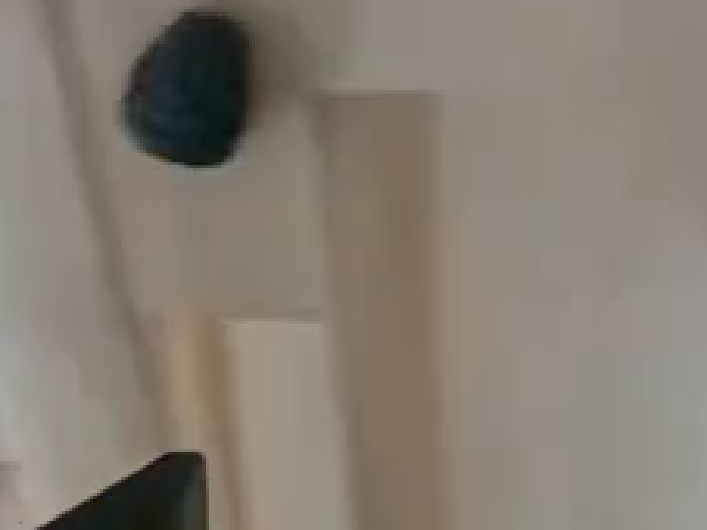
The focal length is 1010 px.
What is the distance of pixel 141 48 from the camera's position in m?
0.218

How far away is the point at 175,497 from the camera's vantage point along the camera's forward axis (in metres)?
0.092

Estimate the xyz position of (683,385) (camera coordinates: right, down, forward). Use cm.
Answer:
(7.7, 2.8, 23.3)

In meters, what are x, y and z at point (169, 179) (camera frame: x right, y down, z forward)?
(-0.042, -0.019, 0.232)

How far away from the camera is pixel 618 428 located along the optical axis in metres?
0.243

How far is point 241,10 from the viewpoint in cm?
21.0

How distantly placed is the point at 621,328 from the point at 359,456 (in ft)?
0.253

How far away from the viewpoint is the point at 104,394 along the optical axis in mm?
268

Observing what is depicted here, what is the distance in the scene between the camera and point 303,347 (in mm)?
249

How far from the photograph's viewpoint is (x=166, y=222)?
238 millimetres

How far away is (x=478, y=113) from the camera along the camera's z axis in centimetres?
21.1

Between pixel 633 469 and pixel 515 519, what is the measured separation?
0.115 ft

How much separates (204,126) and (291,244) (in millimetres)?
42

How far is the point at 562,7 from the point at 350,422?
116 mm

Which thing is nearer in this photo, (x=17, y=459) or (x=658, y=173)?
(x=658, y=173)

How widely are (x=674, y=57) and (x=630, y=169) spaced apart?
0.98 inches

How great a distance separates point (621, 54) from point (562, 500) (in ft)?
0.384

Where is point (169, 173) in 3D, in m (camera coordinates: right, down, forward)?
(-0.041, -0.021, 0.231)

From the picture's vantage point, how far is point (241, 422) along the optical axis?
10.39 inches

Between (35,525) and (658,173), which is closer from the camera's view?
(658,173)
